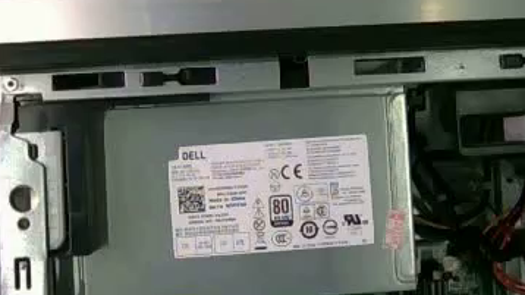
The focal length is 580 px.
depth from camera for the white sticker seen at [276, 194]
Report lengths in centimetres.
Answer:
Roughly 22.3 cm
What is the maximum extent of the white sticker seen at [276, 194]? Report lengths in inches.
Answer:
Roughly 3.0 in
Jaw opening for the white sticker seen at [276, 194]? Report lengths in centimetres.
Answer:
Roughly 4.2 cm
